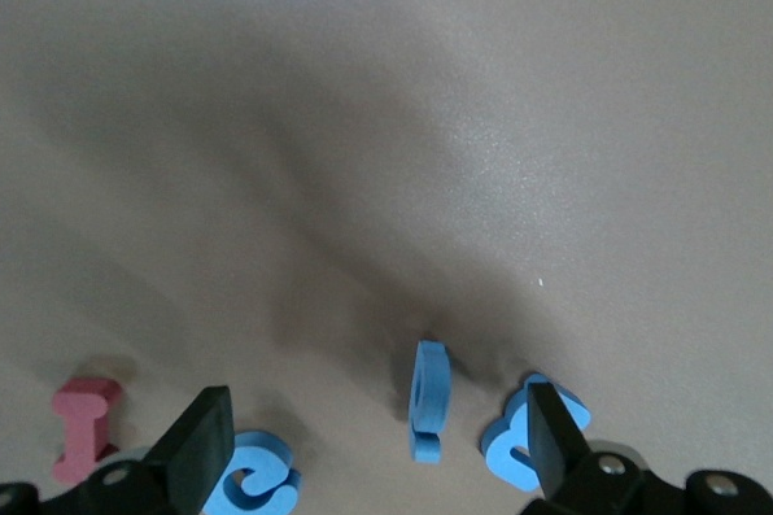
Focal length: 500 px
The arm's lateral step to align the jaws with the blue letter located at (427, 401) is 15 millimetres right.
